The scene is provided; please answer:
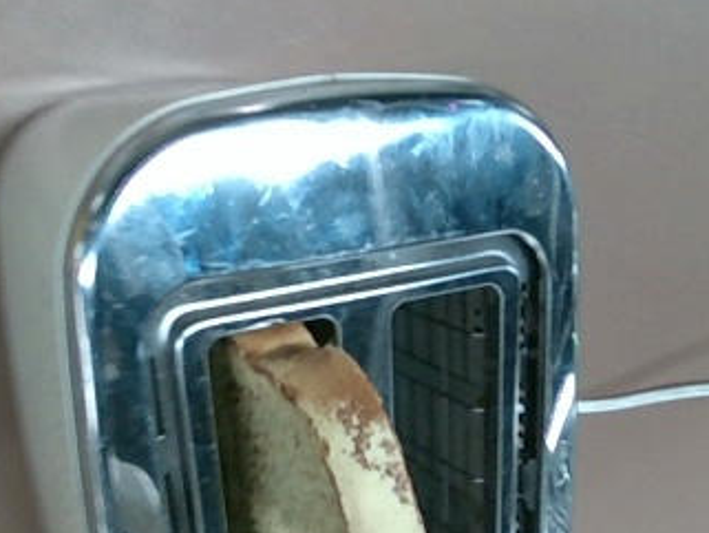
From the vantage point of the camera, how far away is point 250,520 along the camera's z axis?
0.222m

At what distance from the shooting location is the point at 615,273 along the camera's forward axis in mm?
511

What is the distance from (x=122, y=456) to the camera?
0.200 m

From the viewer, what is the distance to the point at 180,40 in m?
0.367

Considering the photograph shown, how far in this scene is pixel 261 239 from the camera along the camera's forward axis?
8.05 inches

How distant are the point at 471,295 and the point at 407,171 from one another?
51mm

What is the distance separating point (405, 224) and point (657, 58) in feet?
1.077

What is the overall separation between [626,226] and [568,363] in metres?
0.264

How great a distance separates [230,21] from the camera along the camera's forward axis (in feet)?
1.233

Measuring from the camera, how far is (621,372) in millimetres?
529

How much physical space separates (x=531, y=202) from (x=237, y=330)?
3.59 inches

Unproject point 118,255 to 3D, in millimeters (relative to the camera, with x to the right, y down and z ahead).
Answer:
(-53, -2, 191)

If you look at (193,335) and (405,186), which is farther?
(405,186)

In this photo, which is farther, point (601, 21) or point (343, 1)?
point (601, 21)

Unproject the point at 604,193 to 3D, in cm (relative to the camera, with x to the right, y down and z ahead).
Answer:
(13.8, -3.9, 49.5)

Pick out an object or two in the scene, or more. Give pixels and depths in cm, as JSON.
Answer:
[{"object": "bread", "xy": [323, 523], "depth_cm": 19.0}]

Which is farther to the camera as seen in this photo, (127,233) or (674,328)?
(674,328)

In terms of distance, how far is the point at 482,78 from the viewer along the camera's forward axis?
44.3cm
